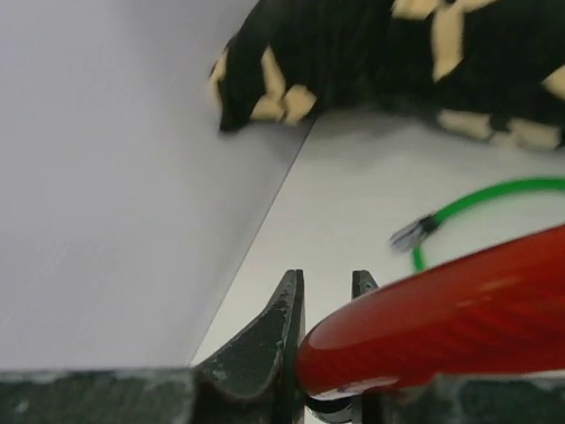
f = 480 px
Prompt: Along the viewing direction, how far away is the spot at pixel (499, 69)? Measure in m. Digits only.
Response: 0.426

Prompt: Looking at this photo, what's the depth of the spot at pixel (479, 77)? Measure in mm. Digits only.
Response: 447

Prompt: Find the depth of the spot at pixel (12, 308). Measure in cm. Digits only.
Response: 62.4

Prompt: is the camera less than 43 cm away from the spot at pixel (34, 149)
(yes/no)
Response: no

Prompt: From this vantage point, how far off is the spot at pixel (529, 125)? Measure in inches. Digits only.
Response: 17.7

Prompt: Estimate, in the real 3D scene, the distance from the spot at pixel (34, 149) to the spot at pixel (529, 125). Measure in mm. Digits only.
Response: 586

